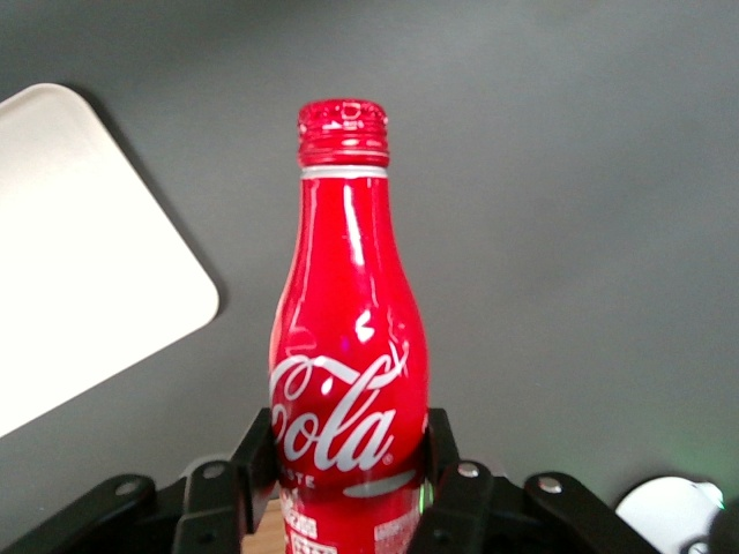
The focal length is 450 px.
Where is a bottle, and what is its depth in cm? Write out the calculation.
Position in the image: (348, 345)
Endpoints: (274, 326), (422, 326)
Size in pixels = 422 − 274 = 148 px
Physical size ≈ 4.3 cm
Distance from the camera = focal length × physical size / size in pixels = 450 × 4.3 / 148 = 13.1 cm
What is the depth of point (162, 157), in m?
0.430
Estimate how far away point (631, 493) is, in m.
0.621
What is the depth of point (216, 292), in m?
0.471
